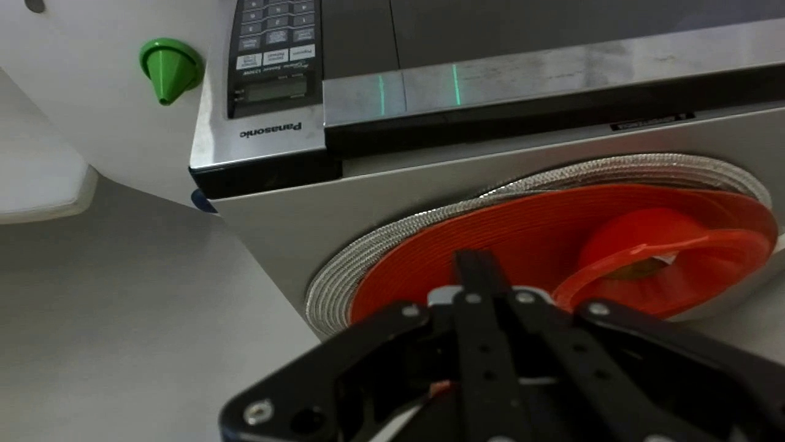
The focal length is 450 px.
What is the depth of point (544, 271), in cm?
38.1
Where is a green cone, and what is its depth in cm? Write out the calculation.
Position in the image: (170, 62)
Edge pixels: (149, 78), (197, 53)
Apparent size = sqrt((197 - 149)^2 + (78 - 53)^2) = 54 px
Physical size: about 6.3 cm
Depth = focal length * physical size / apparent size = 450 * 6.3 / 54 = 52.5 cm
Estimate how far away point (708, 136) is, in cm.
30.3
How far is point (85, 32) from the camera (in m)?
0.507
